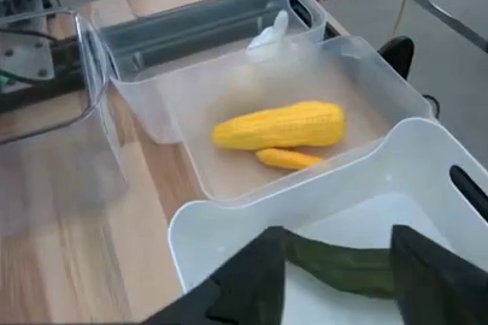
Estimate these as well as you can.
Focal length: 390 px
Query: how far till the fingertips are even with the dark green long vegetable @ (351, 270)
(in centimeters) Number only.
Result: 12.7
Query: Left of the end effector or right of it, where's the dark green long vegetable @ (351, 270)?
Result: right
